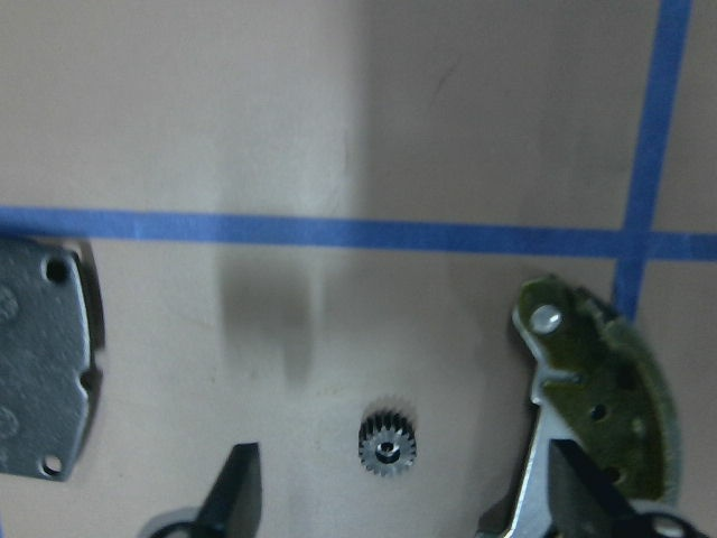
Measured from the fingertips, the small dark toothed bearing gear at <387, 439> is 47 mm away.
